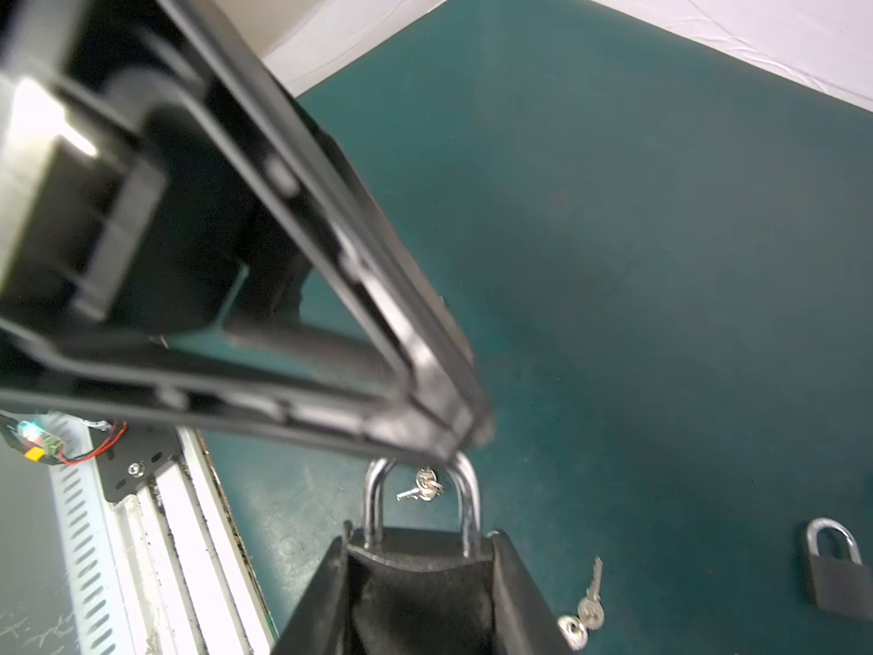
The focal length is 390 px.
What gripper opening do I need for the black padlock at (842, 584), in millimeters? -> Roughly 36 mm.
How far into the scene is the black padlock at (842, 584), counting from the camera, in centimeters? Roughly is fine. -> About 24 cm.
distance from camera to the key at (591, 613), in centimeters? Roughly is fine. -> Somewhere near 26 cm.
